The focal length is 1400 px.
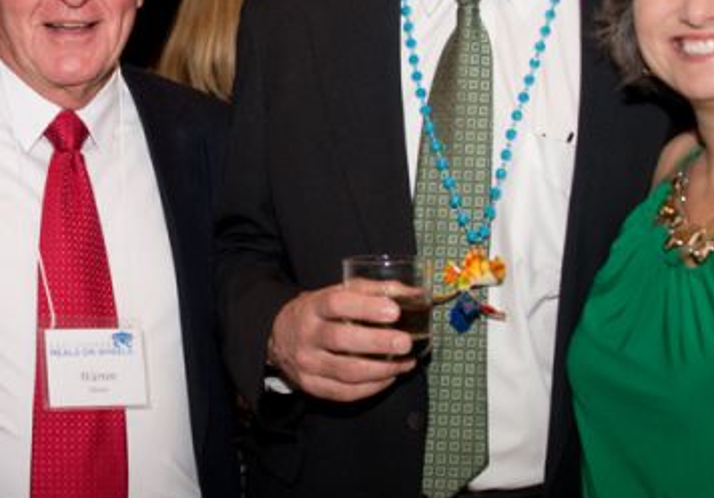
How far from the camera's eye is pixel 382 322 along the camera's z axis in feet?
5.95

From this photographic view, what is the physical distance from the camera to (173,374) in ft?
8.26

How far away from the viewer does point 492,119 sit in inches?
85.4

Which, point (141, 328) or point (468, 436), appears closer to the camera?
point (468, 436)

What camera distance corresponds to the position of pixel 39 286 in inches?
95.1

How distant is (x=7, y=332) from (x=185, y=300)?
32 cm

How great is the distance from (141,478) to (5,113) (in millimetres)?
710

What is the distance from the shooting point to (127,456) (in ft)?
8.00

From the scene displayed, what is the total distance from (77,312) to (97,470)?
273 mm

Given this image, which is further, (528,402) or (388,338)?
(528,402)

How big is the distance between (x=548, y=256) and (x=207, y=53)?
2133mm

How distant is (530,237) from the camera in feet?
7.13

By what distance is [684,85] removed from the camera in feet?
6.38

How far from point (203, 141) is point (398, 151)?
2.12 feet

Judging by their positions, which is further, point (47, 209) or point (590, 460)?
point (47, 209)

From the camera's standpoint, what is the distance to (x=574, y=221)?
7.02 feet

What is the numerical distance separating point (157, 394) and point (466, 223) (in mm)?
694

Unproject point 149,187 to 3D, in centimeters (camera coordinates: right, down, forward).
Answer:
(-39, -12, 262)

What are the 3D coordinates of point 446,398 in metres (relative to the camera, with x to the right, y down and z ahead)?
(0.13, 0.22, 2.14)

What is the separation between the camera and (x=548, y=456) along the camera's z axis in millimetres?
2137

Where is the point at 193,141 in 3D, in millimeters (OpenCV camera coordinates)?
(-315, -207, 2677)
